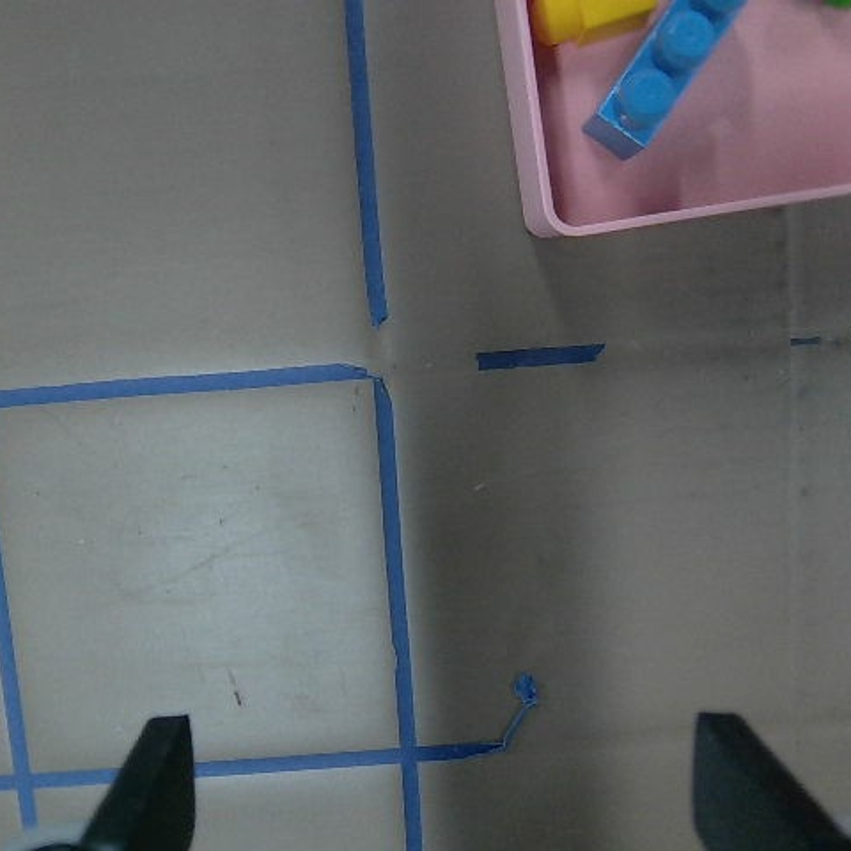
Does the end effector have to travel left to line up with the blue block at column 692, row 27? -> no
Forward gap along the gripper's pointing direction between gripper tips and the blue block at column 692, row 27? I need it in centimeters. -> The blue block at column 692, row 27: 26.1 cm.
